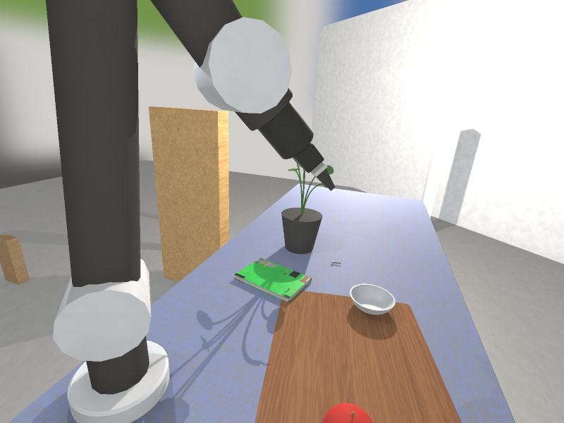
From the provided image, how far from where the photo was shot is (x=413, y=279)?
83.6 centimetres

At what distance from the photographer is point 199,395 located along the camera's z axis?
47.2cm

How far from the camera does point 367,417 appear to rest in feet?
1.276

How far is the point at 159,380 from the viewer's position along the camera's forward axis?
17.91 inches

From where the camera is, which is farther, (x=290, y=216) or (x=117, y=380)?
(x=290, y=216)

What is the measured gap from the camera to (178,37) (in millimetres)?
362

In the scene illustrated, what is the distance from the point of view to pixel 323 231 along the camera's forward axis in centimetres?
112.5

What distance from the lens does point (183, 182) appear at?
1799mm

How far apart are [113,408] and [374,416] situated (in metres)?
0.381

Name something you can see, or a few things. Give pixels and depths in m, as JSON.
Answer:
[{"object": "bowl", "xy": [372, 299], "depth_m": 0.728}, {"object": "book", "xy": [273, 279], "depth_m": 0.772}]

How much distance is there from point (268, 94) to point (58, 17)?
0.221 metres

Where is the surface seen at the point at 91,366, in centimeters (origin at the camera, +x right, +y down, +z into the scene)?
(-26.7, 21.7, 41.4)

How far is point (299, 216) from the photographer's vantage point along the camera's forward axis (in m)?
0.923

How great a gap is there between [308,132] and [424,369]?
0.475 meters

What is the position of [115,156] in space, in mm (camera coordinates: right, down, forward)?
(-188, -62, 334)

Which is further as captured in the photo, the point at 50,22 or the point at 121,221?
the point at 121,221

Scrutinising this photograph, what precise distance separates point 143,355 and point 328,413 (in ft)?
0.929

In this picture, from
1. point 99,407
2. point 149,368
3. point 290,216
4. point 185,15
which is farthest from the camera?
point 290,216
